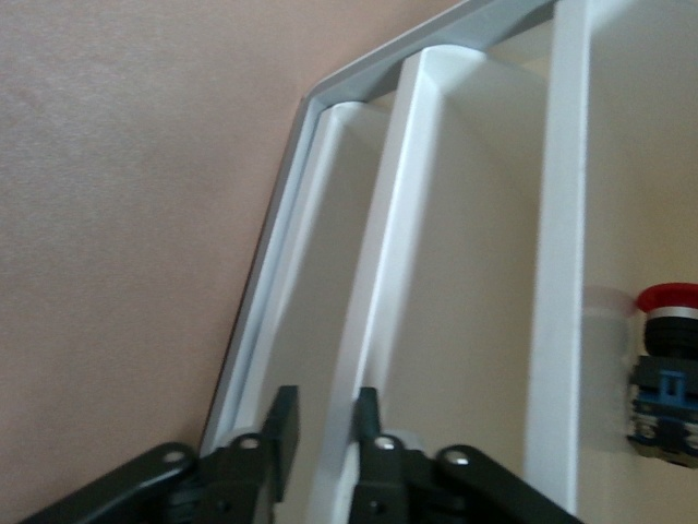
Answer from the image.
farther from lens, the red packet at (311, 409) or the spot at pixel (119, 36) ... Red packet not found
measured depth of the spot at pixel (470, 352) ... 0.19 meters
